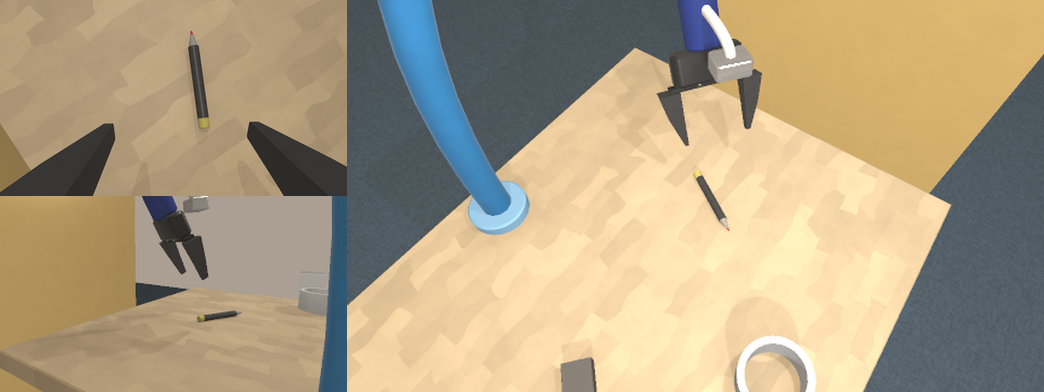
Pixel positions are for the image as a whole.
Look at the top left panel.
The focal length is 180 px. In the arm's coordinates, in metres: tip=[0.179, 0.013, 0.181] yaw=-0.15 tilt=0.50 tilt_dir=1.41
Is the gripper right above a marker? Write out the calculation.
Marker: at (198, 83)
Going straight down, the gripper lands at: (175, 126)
Error right in the picture ≈ 0.026 m
Error up in the picture ≈ 0.048 m
Picture right, in the arm's axes = (cos(yaw), sin(yaw)) = (cos(-0.15), sin(-0.15)) = (0.989, -0.149)
Picture up, in the arm's axes = (-sin(yaw), cos(yaw)) = (0.149, 0.989)
Move = error right × picture right + error up × picture up = 0.026 × (0.989, -0.149) + 0.048 × (0.149, 0.989) = (0.033, 0.044) m
Target = tip + move = (0.179, 0.013) + (0.033, 0.044) = (0.212, 0.057) m
Length of the move = √(0.033² + 0.044²) = 0.055 m
Lined up (within 0.02 m)? 0.055 ≥ 0.02, so no
